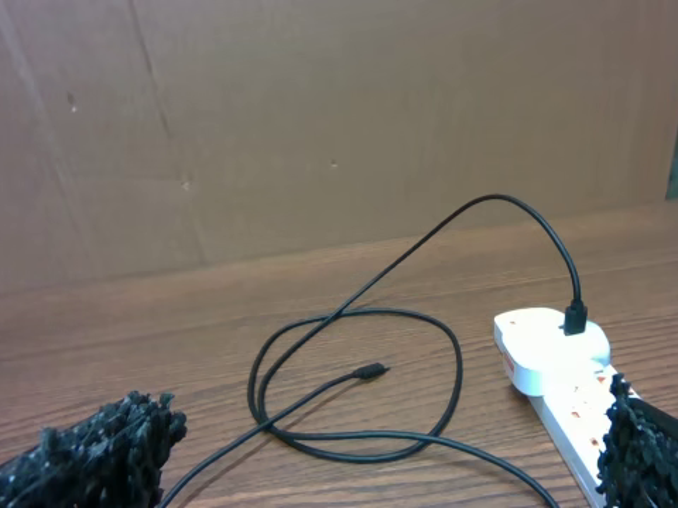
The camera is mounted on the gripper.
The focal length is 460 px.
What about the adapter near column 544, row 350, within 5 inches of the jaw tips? No
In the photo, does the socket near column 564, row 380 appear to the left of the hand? No
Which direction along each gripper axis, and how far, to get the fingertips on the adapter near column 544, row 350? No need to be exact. Right by 4 inches; down by 5 inches; forward by 7 inches
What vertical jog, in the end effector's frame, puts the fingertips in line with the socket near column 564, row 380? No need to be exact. Down by 5 inches
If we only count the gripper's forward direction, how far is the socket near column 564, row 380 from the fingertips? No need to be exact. 7 inches
